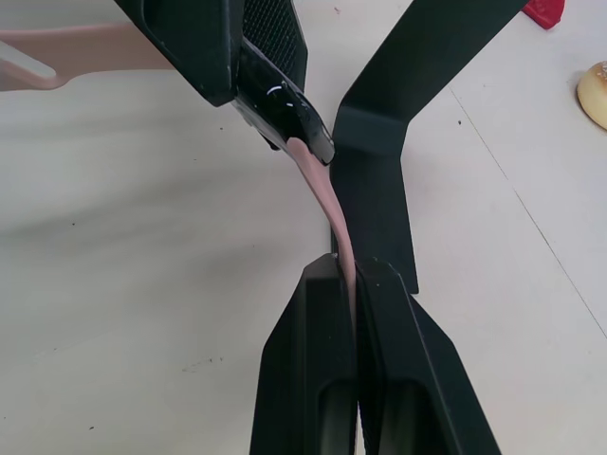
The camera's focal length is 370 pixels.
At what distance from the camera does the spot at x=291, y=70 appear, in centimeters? Around 10.8 centimeters
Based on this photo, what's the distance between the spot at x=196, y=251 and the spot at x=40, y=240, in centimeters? Around 6.2 centimeters
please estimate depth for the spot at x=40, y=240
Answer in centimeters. Around 15.0 centimeters
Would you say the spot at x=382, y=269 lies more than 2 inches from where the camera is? Yes
